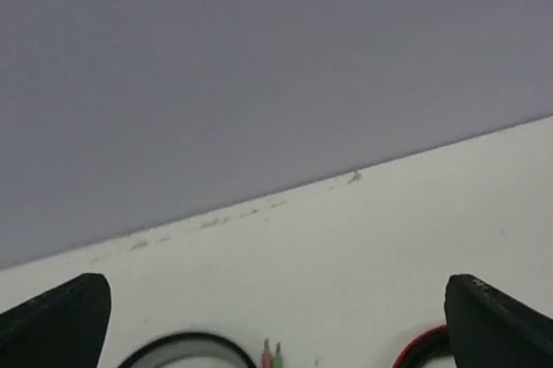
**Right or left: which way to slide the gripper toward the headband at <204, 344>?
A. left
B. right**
A. left

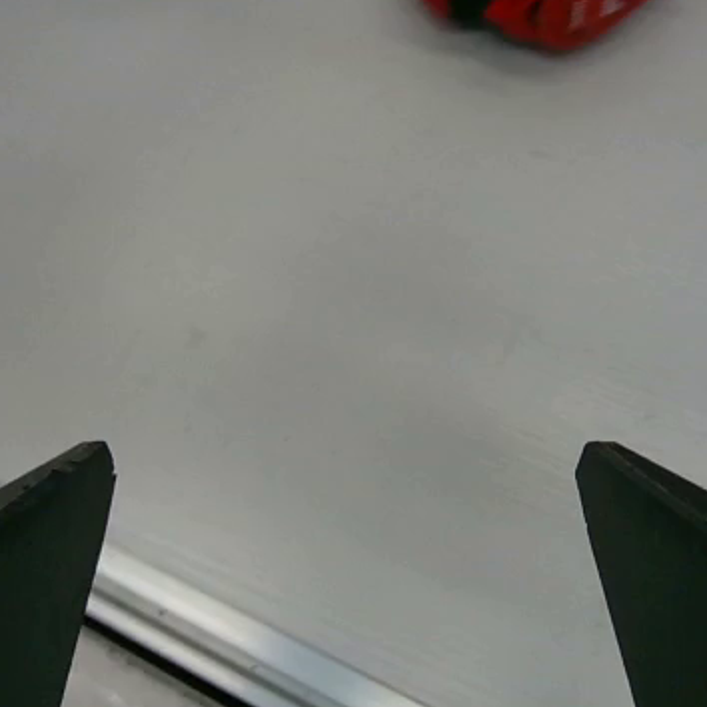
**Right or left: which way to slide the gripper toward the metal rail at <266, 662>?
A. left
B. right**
A. left

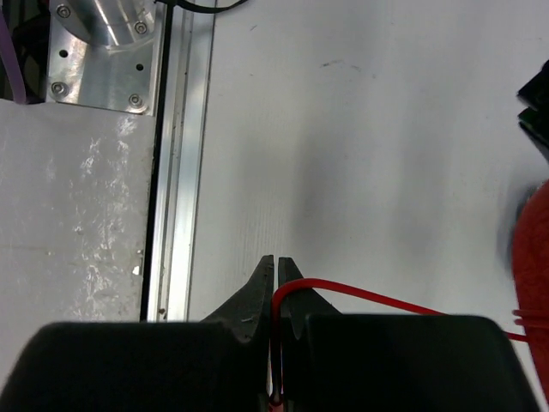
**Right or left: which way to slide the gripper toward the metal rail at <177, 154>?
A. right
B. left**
B. left

